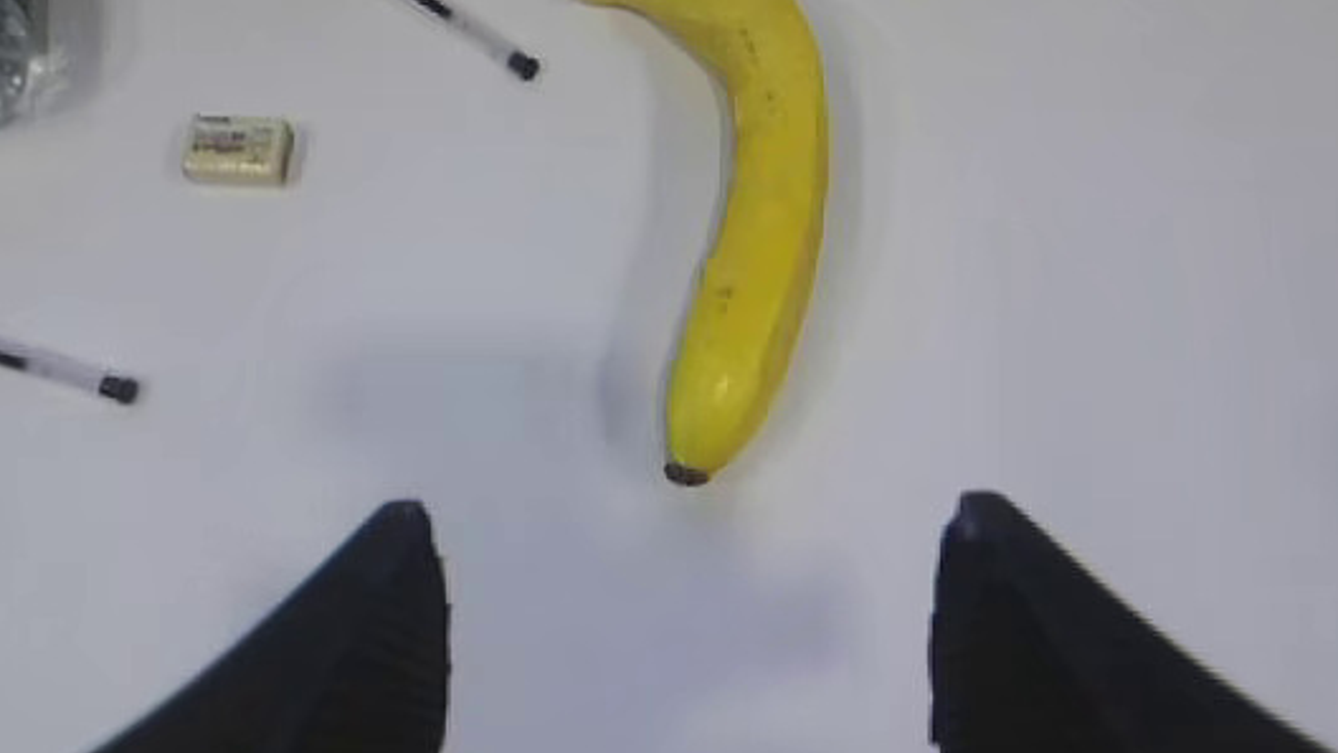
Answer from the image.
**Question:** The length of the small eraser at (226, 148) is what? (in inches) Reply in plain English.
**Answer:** Lengthwise, the small eraser at (226, 148) comes in at around 1.4 inches.

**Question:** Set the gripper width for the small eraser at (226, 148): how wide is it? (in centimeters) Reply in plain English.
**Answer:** A gripper closing on the small eraser at (226, 148) needs an opening of about 2.3 centimeters.

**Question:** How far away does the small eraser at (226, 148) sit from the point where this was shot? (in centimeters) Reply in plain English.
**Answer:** Along the camera's viewing axis, the small eraser at (226, 148) is 42.5 centimeters out.

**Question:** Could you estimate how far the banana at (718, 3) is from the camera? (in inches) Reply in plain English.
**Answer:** In this image, the depth of the banana at (718, 3) is roughly 16.5 inches.

